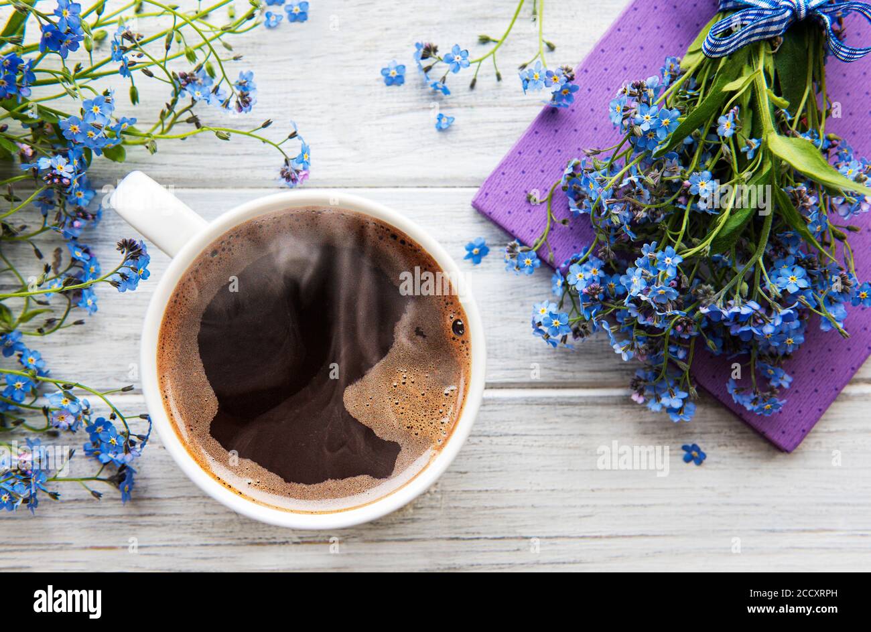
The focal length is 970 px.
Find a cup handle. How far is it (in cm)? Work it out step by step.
Location: (155, 212)
Opposite edges: (118, 185), (191, 238)
Size in pixels = sqrt((191 - 118)**2 + (238 - 185)**2) = 90 px
Real size ~ 2.3 cm
Distance = focal length * real size / size in pixels = 970 * 2.3 / 90 = 24.8 cm
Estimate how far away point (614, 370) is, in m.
0.305
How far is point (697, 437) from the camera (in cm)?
30.6
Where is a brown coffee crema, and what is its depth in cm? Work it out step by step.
Location: (314, 359)
Opposite edges: (157, 369), (469, 348)
Size in pixels = sqrt((469 - 157)**2 + (369 - 348)**2) = 313 px
Real size ~ 8.4 cm
Distance = focal length * real size / size in pixels = 970 * 8.4 / 313 = 26.0 cm
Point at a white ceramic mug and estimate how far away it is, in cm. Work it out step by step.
Location: (190, 245)
Opposite edges: (124, 179), (427, 485)
Size in pixels = sqrt((427 - 124)**2 + (485 - 179)**2) = 431 px
Real size ~ 11.1 cm
Distance = focal length * real size / size in pixels = 970 * 11.1 / 431 = 25.0 cm
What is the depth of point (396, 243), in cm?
26.0
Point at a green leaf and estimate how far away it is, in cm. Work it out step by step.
Location: (708, 101)
Opposite edges: (658, 156), (746, 49)
Size in pixels = sqrt((746 - 658)**2 + (156 - 49)**2) = 139 px
Real size ~ 3.5 cm
Distance = focal length * real size / size in pixels = 970 * 3.5 / 139 = 24.4 cm
